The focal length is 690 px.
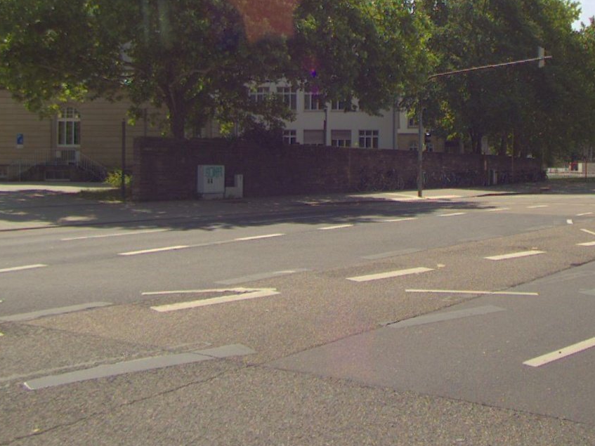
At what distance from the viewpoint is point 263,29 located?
22.7 meters

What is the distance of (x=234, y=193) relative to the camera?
29057 millimetres

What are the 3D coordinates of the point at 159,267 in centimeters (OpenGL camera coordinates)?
(-184, -57, -946)

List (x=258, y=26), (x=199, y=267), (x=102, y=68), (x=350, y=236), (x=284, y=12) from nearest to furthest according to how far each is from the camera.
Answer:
1. (x=199, y=267)
2. (x=350, y=236)
3. (x=258, y=26)
4. (x=284, y=12)
5. (x=102, y=68)

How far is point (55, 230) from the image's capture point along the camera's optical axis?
15.8 m

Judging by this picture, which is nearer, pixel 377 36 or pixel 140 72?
pixel 377 36

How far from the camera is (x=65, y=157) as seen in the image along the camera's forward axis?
4316 cm

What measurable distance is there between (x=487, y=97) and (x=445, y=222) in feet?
106

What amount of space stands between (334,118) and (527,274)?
49.4 meters

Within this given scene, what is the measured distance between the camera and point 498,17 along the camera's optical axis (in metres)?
53.4

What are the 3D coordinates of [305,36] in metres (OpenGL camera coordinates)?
(0.28, 6.65, -25.13)

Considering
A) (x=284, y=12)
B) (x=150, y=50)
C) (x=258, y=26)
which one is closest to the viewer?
(x=258, y=26)

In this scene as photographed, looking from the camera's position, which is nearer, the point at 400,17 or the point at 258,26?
the point at 258,26

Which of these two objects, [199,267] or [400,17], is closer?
[199,267]

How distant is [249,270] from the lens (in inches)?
362

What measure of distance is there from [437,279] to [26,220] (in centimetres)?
1313

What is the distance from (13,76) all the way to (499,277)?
965 inches

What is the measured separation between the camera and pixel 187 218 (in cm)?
1890

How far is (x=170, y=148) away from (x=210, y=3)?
5.88m

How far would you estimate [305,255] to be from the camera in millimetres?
10350

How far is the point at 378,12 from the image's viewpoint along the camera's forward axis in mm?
28114

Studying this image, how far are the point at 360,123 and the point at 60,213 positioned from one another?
39.6 m

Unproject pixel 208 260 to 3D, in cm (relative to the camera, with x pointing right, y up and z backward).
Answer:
(-127, -50, -1010)
